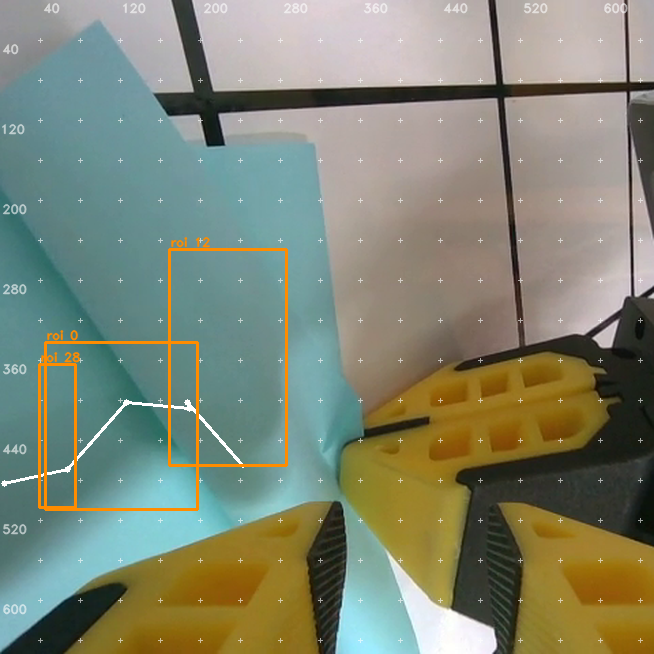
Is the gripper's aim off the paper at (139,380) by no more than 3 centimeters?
nope
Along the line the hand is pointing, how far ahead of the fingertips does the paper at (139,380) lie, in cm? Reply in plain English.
1.4 centimeters.
